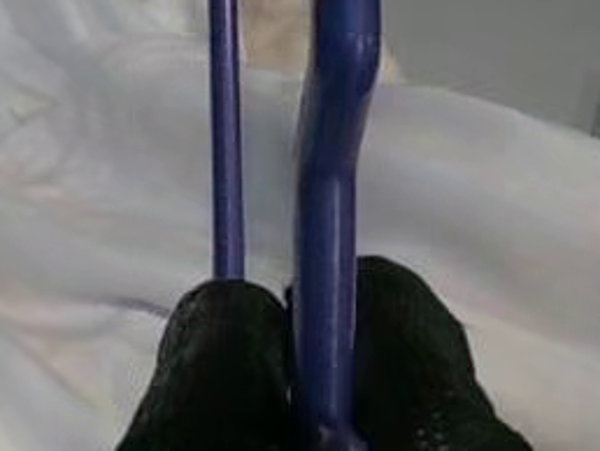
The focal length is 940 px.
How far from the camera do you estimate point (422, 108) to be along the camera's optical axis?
20.9 cm

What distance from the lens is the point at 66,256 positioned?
0.601 feet

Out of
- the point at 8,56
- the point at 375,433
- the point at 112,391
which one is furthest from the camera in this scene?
the point at 8,56

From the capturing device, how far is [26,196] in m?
0.209

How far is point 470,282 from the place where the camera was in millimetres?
174

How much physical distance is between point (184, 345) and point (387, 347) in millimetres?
17

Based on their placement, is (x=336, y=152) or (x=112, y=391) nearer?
(x=336, y=152)

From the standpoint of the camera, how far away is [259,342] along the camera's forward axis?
7.8 centimetres

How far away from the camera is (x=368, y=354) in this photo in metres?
0.078

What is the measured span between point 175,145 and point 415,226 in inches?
2.52

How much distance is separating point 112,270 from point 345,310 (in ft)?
0.359

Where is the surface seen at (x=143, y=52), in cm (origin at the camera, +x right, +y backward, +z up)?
(-4.2, -24.6, 4.6)

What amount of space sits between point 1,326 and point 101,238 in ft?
0.100

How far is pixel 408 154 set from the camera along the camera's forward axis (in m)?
0.194

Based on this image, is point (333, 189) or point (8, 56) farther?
point (8, 56)

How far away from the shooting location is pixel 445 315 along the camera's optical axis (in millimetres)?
85

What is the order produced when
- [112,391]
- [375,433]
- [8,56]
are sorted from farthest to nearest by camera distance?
1. [8,56]
2. [112,391]
3. [375,433]

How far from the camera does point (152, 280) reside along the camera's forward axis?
176 millimetres

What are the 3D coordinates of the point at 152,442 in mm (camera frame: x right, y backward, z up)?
(-11, -69, -16)

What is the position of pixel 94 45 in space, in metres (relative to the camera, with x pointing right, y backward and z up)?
(-0.062, -0.278, 0.054)

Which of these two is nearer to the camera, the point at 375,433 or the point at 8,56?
the point at 375,433

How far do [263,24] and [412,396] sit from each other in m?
0.259

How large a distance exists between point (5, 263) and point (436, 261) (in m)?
0.084
